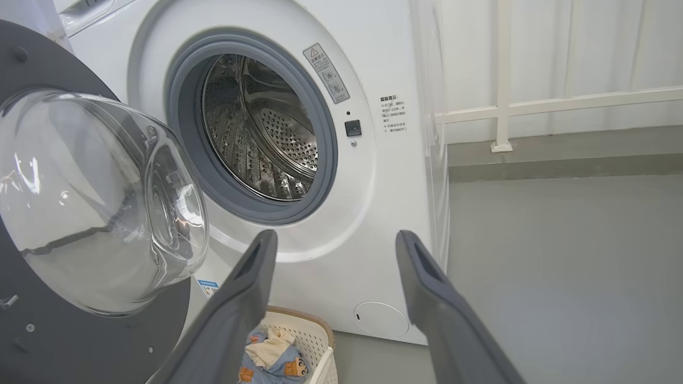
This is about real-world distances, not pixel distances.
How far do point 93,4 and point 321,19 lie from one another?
0.40 meters

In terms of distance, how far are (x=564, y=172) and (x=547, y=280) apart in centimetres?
49.1

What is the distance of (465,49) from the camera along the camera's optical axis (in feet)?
3.21

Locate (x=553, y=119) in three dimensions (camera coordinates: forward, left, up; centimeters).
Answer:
(106.1, -73.8, 25.3)

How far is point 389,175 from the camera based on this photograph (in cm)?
40.4

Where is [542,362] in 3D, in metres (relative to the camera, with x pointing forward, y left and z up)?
(0.506, -0.337, -0.287)

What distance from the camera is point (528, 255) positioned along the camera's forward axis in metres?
0.73

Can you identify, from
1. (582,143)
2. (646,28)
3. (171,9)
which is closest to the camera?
(171,9)

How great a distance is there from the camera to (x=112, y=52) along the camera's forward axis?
1.532ft

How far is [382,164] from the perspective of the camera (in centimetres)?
40.0

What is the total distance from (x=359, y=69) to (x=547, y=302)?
589 millimetres

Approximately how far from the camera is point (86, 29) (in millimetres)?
462

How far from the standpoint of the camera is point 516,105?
955mm

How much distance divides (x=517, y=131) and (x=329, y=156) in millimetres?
962

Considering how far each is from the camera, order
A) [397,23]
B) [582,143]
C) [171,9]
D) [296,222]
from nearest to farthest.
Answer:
[397,23] < [171,9] < [296,222] < [582,143]

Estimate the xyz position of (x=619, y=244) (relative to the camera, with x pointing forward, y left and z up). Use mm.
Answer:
(694, -636, -119)

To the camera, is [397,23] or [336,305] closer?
[397,23]

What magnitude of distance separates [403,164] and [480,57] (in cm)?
79.8

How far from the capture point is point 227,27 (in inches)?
15.63

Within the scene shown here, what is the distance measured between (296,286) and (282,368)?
5.61 inches

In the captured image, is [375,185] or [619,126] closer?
[375,185]

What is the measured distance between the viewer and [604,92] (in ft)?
3.03
